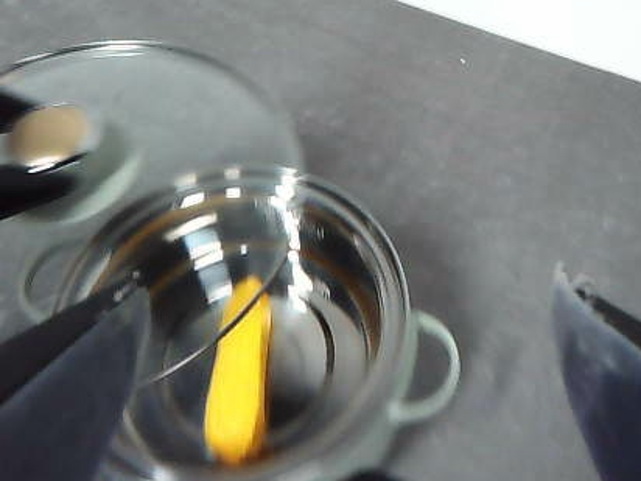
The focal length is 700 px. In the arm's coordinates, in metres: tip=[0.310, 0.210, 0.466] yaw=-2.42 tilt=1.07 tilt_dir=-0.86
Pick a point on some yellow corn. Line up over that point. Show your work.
Yellow corn: pixel (235, 397)
Going straight down, the gripper lands: below the picture
Gap right in the picture ≈ -0.072 m
Gap up in the picture ≈ 0.114 m
Picture right, in the arm's axes = (cos(yaw), sin(yaw)) = (cos(-2.42), sin(-2.42)) = (-0.751, -0.661)
Picture up, in the arm's axes = (-sin(yaw), cos(yaw)) = (0.661, -0.751)
Move = gap right × picture right + gap up × picture up = -0.072 × (-0.751, -0.661) + 0.114 × (0.661, -0.751) = (0.129, -0.038) m
Goal = tip + move = (0.310, 0.210) + (0.129, -0.038) = (0.439, 0.172) m
Length of the move = √(0.129² + (-0.038)²) = 0.134 m
Lined up before moving (within 0.02 m)? 0.134 ≥ 0.02, so no
